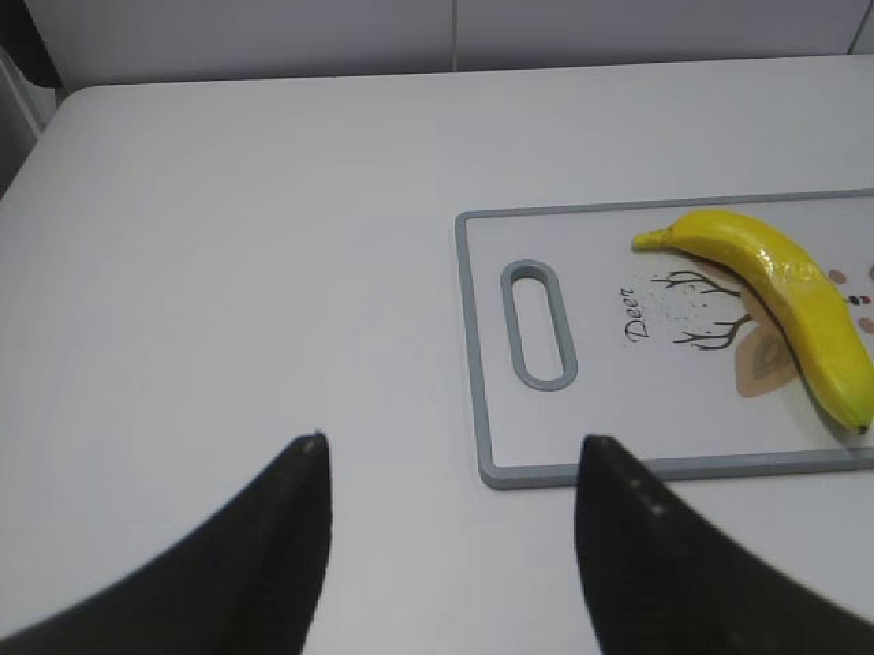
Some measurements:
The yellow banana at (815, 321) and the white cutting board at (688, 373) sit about 76 mm from each other.
